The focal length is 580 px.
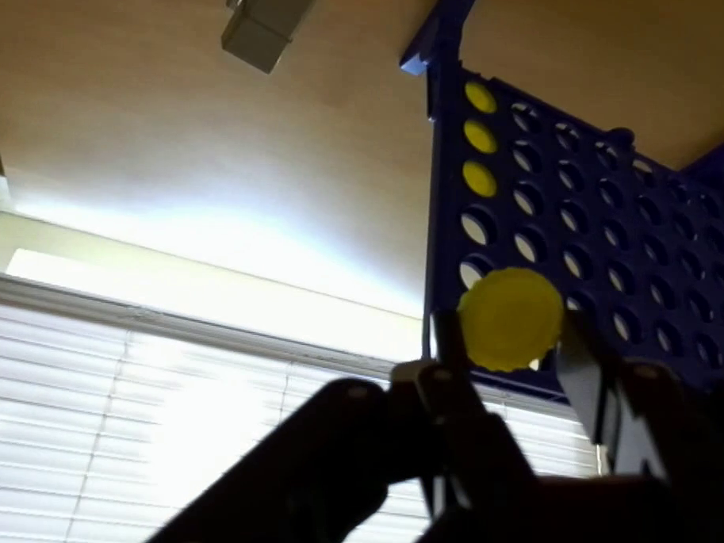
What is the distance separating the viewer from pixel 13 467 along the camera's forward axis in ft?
1.979

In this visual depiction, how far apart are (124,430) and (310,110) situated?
41.1 cm

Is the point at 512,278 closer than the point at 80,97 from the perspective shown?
Yes

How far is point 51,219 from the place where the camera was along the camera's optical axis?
69.4 centimetres

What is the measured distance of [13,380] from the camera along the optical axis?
635 mm

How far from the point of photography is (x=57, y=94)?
1.630ft

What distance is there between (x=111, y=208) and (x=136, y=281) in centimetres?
13.8

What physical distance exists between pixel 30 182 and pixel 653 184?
58.3 cm

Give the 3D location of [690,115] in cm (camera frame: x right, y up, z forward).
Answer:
(25.3, 12.0, 43.0)

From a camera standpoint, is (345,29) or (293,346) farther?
(293,346)

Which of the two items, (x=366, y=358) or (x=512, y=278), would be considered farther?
(x=366, y=358)

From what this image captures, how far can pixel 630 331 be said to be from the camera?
33.8 centimetres

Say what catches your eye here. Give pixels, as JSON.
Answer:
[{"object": "flat yellow ring", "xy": [511, 319]}]

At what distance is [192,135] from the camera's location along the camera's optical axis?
522 millimetres

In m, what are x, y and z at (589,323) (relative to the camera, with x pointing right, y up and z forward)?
(0.060, -0.014, 0.150)

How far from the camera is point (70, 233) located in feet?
2.494

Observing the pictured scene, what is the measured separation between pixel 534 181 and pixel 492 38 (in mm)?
120

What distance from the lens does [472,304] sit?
162 mm
